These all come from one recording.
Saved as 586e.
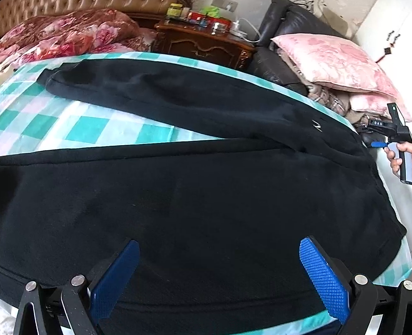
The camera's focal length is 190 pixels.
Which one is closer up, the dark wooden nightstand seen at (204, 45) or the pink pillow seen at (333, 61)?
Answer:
pink pillow
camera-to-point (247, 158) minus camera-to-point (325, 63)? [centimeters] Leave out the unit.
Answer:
-36.2
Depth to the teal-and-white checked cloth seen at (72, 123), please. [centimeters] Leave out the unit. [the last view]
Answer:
24.6
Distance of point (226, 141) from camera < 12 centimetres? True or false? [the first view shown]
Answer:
false
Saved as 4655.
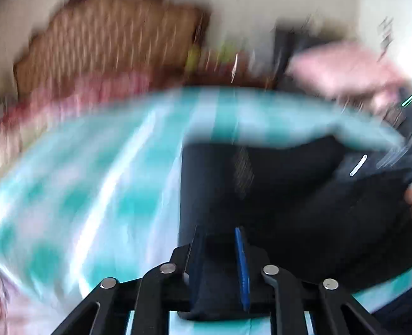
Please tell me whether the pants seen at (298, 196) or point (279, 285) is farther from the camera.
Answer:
pants seen at (298, 196)
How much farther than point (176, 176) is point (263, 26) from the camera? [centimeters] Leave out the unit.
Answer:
93.1
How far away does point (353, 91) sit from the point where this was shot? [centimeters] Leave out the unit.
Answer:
66.0
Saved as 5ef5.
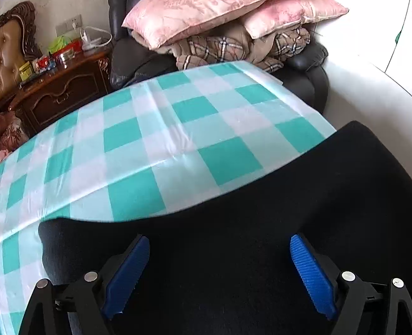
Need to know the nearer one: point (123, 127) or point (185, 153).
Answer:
point (185, 153)
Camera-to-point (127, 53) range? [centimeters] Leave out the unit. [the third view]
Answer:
54.9
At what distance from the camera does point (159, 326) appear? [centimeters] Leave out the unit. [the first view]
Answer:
12.1
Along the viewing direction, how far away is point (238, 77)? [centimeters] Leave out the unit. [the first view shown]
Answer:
48.7
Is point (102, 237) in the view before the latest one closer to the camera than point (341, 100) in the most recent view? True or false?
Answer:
true
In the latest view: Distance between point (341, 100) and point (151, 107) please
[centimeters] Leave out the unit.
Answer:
88.9
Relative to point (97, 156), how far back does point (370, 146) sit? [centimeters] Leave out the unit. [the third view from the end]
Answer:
62.6
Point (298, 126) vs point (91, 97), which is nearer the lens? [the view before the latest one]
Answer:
point (298, 126)
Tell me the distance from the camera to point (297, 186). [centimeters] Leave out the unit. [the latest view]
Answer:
12.1
